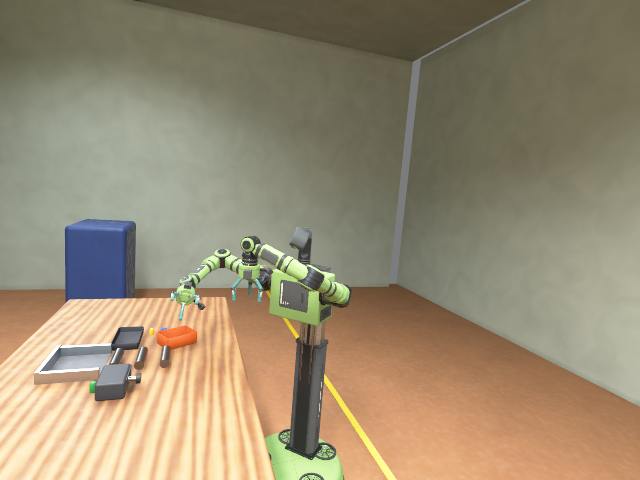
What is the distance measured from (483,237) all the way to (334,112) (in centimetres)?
309.2

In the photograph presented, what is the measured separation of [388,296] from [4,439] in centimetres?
562.3

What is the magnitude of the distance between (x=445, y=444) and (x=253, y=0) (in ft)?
17.490

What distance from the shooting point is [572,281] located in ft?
12.932

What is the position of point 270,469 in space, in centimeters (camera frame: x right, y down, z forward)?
(-14.6, 67.8, 109.7)

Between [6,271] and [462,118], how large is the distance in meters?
6.863

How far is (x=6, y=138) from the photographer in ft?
15.894

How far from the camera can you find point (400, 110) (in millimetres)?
6567

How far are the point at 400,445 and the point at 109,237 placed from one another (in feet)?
11.724

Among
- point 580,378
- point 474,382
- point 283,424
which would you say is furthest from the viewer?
point 580,378

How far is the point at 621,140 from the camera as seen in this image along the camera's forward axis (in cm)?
353.5

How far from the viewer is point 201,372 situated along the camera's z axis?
162.2cm

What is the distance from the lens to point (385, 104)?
6.459m

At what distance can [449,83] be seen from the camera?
597.6 cm

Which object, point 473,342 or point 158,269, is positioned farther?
point 158,269

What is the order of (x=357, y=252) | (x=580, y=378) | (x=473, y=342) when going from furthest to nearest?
(x=357, y=252) > (x=473, y=342) > (x=580, y=378)

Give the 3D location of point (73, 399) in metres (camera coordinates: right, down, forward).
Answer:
(-0.901, 0.583, 1.356)

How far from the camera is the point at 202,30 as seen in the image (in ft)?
17.668

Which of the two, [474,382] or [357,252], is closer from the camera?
[474,382]

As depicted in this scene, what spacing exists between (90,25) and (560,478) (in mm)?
6848

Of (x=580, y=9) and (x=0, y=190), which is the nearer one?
(x=580, y=9)

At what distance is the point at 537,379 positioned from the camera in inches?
145.20

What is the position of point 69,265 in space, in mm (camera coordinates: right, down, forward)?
(-2712, 276, 4018)
